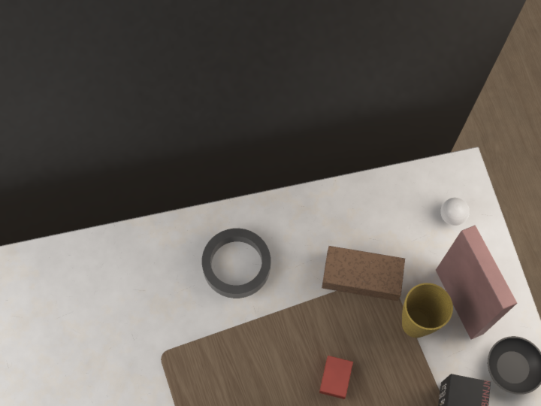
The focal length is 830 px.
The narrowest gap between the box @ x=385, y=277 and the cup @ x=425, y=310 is 1.7cm.
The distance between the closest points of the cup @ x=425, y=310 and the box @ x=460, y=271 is 3.2cm.
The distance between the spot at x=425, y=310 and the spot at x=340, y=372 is 15.5cm.
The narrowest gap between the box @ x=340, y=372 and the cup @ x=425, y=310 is 8.8cm.
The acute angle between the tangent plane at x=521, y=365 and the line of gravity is 90 deg.
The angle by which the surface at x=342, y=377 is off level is 0 deg.
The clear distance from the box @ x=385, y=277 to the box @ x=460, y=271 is 5.1cm.
